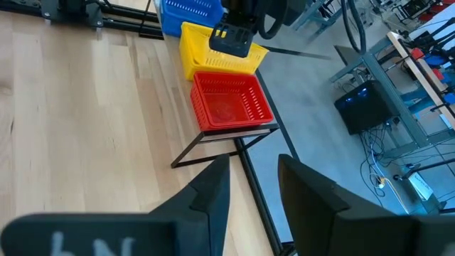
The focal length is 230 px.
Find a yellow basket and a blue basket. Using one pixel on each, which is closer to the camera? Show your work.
Yellow basket: at (201, 59), depth ≈ 44.3 cm
Blue basket: at (200, 11), depth ≈ 60.2 cm
Compare the depths: 44.3 < 60.2
Closer to the camera: yellow basket
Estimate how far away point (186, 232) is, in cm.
4.0
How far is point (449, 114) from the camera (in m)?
2.131
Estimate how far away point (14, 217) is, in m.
0.365
